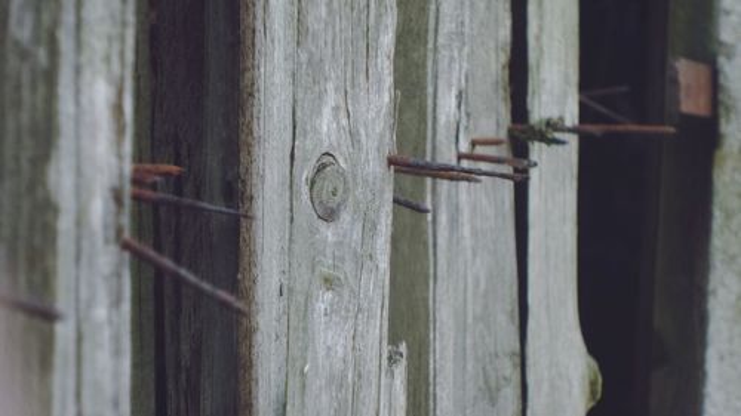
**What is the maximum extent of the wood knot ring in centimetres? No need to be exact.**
3 cm

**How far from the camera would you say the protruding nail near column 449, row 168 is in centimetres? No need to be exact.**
75 cm

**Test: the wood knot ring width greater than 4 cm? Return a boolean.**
false

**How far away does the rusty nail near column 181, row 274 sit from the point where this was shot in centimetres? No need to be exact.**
52 cm

